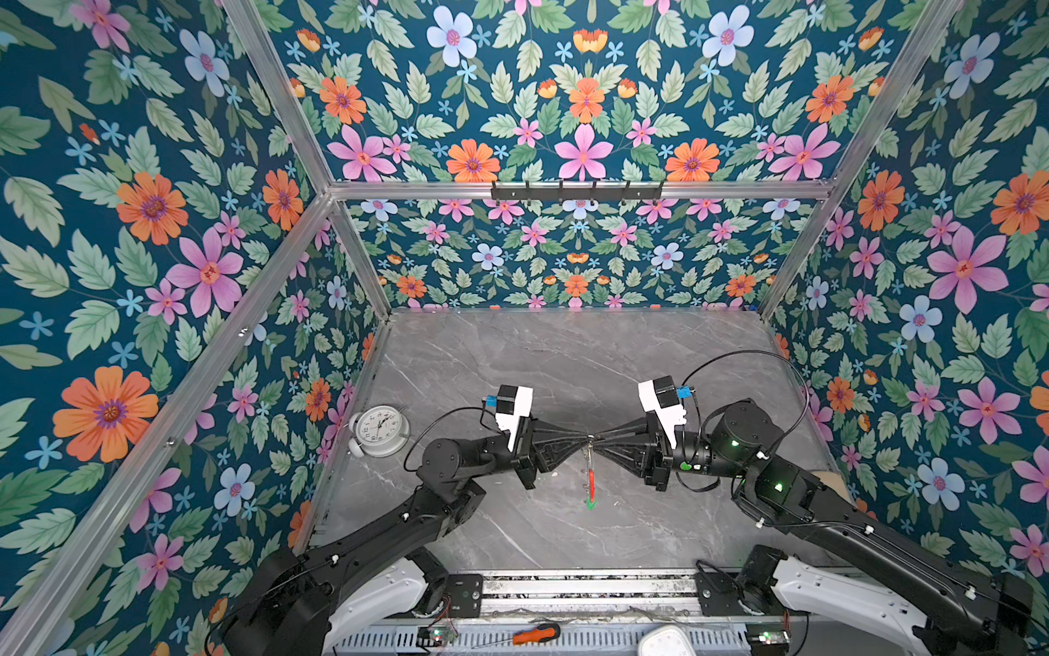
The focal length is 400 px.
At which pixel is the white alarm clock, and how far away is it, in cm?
(376, 431), 92.7 cm
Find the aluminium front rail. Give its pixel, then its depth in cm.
(642, 596), 76.3 cm
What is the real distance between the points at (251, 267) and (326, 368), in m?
0.321
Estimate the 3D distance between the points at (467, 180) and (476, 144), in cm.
8.9
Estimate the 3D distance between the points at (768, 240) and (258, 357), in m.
1.228
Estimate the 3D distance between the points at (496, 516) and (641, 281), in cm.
75.4
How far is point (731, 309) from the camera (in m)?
1.261
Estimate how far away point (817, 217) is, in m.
0.994
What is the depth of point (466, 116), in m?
0.833
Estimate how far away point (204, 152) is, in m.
0.647
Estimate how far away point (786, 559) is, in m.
0.651
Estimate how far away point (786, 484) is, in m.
0.508
